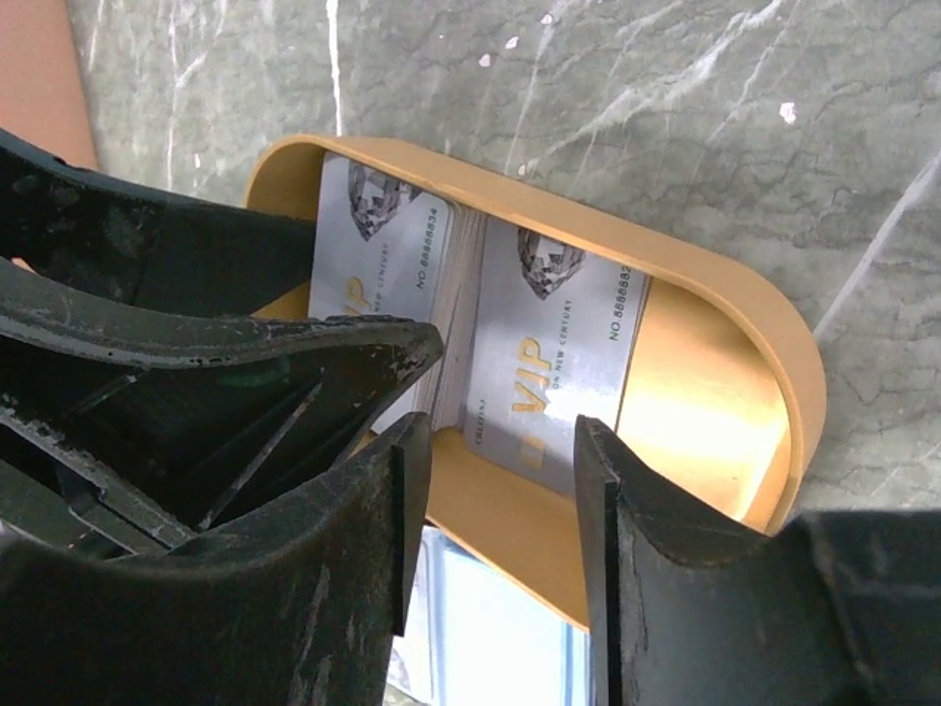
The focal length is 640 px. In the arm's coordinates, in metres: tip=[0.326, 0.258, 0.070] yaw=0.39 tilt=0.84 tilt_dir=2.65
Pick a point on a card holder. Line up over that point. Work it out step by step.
Card holder: pixel (724, 390)
Where the gripper would land: (606, 376)
Offset right in the picture ~ 0.034 m
Offset up in the picture ~ 0.001 m
Picture right, in the arm's axes = (cos(yaw), sin(yaw)) = (cos(0.39), sin(0.39)) = (0.925, 0.380)
Picture up, in the arm's axes = (-sin(yaw), cos(yaw)) = (-0.380, 0.925)
Move = offset right * picture right + offset up * picture up = 0.034 * (0.925, 0.380) + 0.001 * (-0.380, 0.925) = (0.031, 0.014) m
Goal = tip + move = (0.326, 0.258) + (0.031, 0.014) = (0.357, 0.272) m
Distance to move = sqrt(0.031**2 + 0.014**2) = 0.034 m
Lined up before moving (within 0.02 m)? 0.034 >= 0.02, so no
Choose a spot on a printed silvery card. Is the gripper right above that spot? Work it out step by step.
Printed silvery card: pixel (559, 294)
Where the gripper would land: (606, 376)
Offset right in the picture ~ -0.016 m
Offset up in the picture ~ 0.023 m
Picture right, in the arm's axes = (cos(yaw), sin(yaw)) = (cos(0.39), sin(0.39)) = (0.925, 0.380)
Picture up, in the arm's axes = (-sin(yaw), cos(yaw)) = (-0.380, 0.925)
Move = offset right * picture right + offset up * picture up = -0.016 * (0.925, 0.380) + 0.023 * (-0.380, 0.925) = (-0.024, 0.015) m
Goal = tip + move = (0.326, 0.258) + (-0.024, 0.015) = (0.302, 0.273) m
Distance to move = sqrt((-0.024)**2 + 0.015**2) = 0.028 m
Lined up (within 0.02 m)? 0.028 >= 0.02, so no
